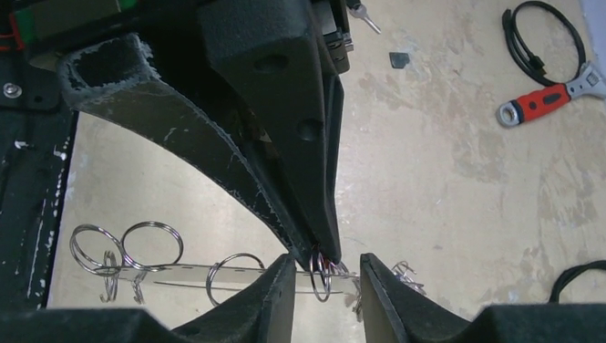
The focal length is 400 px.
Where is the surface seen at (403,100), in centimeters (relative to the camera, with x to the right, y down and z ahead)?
(12.4, -8.7, 48.2)

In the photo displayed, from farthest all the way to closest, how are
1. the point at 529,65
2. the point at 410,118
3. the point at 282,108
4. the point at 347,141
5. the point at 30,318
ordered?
the point at 529,65 > the point at 410,118 > the point at 347,141 > the point at 282,108 > the point at 30,318

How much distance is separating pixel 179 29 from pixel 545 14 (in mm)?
698

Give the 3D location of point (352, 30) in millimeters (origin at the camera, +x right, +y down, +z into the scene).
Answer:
(62, -176, 494)

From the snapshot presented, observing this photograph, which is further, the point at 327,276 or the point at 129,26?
the point at 327,276

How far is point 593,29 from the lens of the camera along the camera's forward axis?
2.075 ft

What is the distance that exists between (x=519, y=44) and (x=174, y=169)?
505 millimetres

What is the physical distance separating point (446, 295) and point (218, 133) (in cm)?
38.3

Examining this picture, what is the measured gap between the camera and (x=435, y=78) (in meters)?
0.505

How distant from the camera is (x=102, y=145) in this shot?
1.257 ft

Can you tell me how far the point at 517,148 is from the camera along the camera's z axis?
1.657 feet

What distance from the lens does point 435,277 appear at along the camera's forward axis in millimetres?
420

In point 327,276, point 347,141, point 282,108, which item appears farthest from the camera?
point 347,141

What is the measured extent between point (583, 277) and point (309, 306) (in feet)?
1.178

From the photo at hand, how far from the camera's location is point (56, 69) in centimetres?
8.8

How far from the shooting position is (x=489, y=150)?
1.615ft

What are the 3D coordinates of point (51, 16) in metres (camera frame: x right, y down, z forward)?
(-0.052, -0.032, 0.086)

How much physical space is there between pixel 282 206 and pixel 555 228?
479mm

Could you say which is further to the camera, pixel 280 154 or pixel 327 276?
pixel 327 276

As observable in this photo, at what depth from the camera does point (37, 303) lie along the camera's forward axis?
1.085 ft

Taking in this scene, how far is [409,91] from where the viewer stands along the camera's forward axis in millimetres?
488

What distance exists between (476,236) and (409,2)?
1.069 feet

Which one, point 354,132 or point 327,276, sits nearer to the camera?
point 327,276
